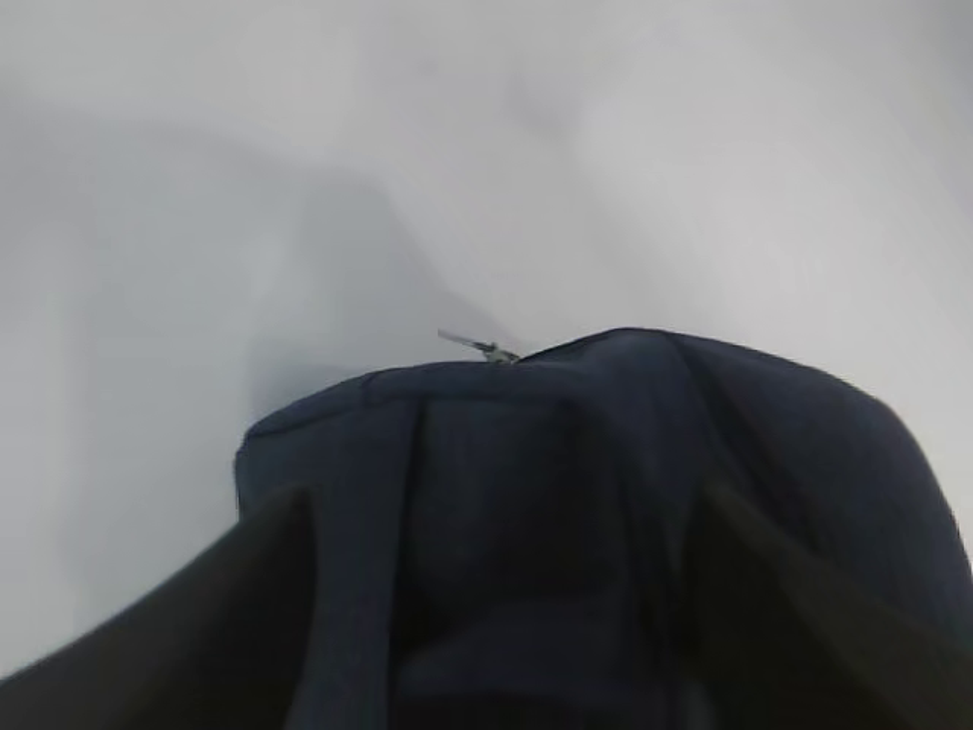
To reach the fabric at (721, 536), how far do I go left or right, up or down, forward or back? Use a full sentence.
=> To touch the fabric at (721, 536), the robot must shift its gripper 3.0 cm right, 1.1 cm up and 1.5 cm back.
